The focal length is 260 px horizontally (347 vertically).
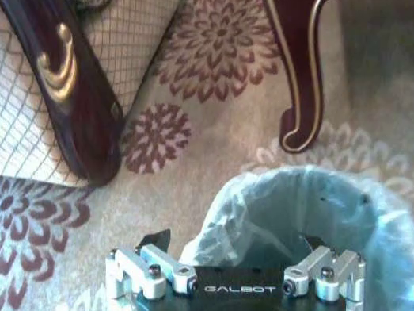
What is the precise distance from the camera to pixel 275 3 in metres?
0.459

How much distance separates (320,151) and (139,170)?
494 millimetres

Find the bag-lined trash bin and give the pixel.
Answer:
(357, 227)

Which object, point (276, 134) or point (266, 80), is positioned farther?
point (266, 80)

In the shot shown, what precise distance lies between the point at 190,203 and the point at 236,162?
0.472 feet

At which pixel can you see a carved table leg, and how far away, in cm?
[299,61], 51.3 cm

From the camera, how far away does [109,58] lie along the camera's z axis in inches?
27.10

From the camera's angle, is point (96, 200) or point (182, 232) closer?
point (182, 232)

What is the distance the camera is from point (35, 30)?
0.494 m

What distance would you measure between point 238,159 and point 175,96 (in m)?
0.321

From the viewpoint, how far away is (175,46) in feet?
3.421

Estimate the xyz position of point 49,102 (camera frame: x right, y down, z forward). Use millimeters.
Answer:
(-331, -85, 553)

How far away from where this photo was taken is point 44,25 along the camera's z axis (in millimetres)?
502

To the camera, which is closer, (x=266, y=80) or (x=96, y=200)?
(x=96, y=200)

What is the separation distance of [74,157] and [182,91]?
1.293ft

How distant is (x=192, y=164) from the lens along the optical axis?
71.5 cm

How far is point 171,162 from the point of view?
28.91 inches

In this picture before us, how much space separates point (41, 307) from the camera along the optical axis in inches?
23.29

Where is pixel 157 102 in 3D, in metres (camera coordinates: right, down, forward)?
(-0.171, -0.139, 0.894)
